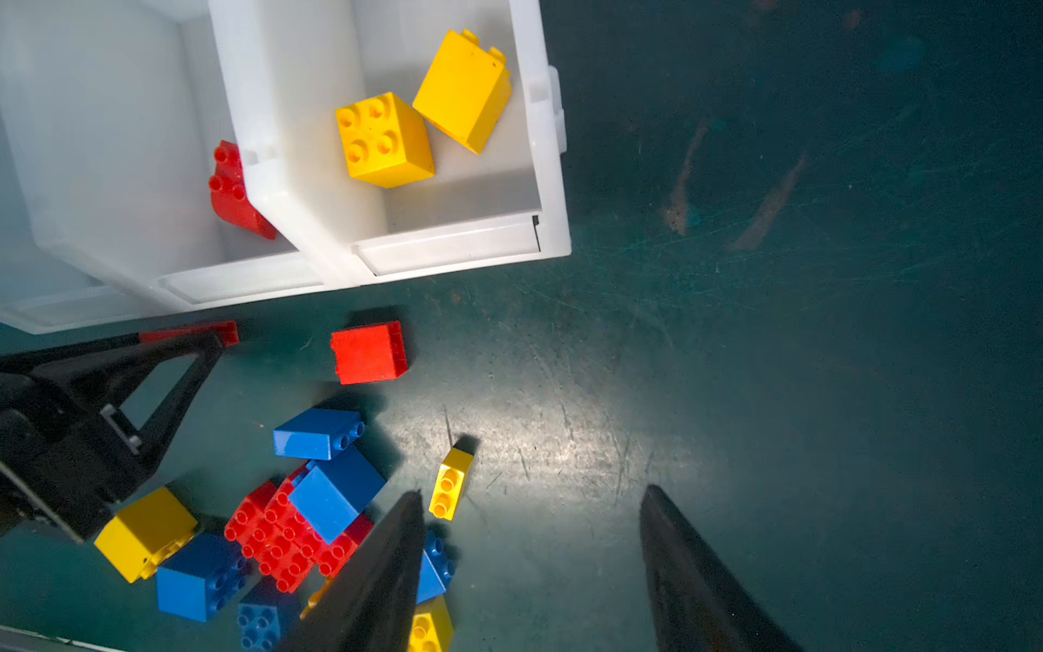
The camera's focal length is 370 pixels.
The estimated width of the blue brick near (320,431) is 3 centimetres.
The red lego near (367,349) is roughly 4 centimetres across.
The segment joining the red lego near (367,349) and the blue cube near (342,483) has a length of 8 centimetres.
